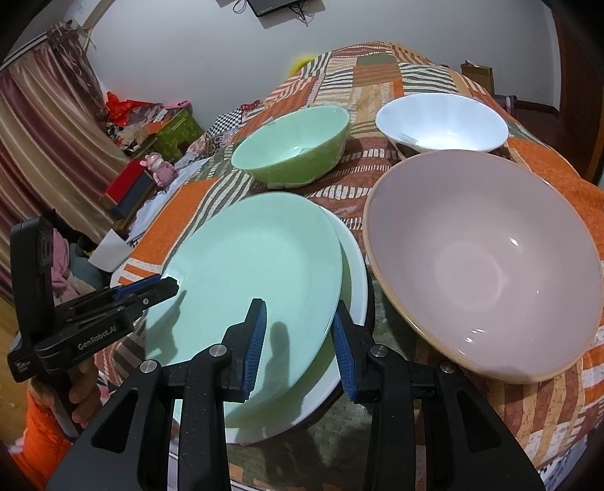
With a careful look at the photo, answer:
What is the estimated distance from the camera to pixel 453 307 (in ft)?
0.365

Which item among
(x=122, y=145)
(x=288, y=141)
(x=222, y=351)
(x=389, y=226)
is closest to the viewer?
(x=222, y=351)

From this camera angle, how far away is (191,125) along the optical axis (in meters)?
1.530

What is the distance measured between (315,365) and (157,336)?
0.467 feet

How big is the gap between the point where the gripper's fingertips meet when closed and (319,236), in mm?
50

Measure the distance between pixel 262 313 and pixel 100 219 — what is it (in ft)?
5.949

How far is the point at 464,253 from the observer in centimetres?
12.8

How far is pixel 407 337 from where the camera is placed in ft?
0.368

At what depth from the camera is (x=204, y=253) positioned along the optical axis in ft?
0.677

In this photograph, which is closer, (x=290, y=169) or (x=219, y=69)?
(x=290, y=169)

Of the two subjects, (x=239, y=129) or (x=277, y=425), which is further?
(x=239, y=129)

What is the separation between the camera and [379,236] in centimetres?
11.2

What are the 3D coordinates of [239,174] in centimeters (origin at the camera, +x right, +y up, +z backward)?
(-8.6, 11.8, -34.1)

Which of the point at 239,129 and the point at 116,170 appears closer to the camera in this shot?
the point at 239,129

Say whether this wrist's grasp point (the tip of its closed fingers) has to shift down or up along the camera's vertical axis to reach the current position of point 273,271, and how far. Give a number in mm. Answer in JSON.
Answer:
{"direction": "up", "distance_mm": 22}

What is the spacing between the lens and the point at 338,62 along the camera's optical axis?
0.491 meters

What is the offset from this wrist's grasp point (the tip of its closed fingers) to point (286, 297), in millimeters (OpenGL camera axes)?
(-7, 8, -13)

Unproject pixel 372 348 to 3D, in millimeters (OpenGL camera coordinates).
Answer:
(28, -36, -77)

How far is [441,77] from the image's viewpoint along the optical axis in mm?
322

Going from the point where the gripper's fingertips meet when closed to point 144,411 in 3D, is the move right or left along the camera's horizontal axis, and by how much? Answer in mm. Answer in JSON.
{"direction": "left", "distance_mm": 44}

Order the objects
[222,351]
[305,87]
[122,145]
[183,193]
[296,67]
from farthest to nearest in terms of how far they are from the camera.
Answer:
1. [122,145]
2. [296,67]
3. [305,87]
4. [183,193]
5. [222,351]

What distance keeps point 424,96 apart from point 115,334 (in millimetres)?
380

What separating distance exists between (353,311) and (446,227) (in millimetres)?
93

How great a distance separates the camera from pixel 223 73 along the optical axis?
1.263m

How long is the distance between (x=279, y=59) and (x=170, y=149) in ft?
3.195

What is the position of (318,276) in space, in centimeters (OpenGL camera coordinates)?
(1.3, -1.4, -13.1)

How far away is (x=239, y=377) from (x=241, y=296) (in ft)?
0.322
